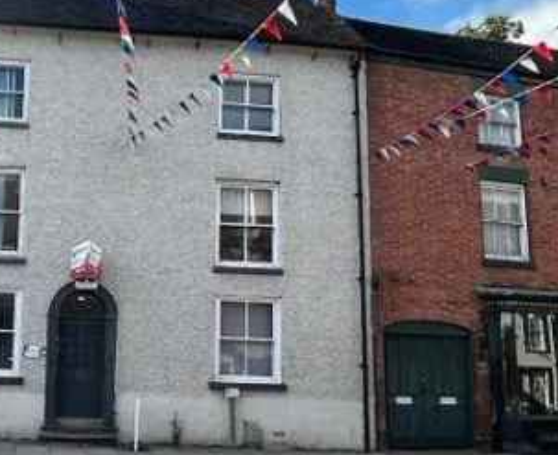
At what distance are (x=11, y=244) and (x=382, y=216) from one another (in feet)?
27.5

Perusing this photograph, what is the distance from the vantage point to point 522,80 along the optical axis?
20.4 meters

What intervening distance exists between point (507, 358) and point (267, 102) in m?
8.21

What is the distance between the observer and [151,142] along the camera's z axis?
56.2ft

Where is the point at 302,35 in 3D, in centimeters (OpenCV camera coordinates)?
(52, -446, 1873)

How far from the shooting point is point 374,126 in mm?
18739

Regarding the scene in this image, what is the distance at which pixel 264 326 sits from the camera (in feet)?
55.3

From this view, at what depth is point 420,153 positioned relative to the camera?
1880 centimetres

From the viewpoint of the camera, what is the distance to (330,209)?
17.7 meters

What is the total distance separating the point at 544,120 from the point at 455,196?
349 centimetres

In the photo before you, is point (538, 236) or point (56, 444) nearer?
point (56, 444)

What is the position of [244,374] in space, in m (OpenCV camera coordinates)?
(-0.77, 3.25, 16.38)

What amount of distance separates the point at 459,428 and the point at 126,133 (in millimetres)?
10045

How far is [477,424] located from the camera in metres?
17.4

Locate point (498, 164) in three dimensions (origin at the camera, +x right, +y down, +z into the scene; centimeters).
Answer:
(532, -146, 1938)

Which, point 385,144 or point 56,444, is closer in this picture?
point 56,444

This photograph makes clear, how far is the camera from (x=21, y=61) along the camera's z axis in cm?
1699

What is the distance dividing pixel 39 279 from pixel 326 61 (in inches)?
334

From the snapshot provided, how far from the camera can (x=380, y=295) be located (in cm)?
1740

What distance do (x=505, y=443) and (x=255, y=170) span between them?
8.39 metres
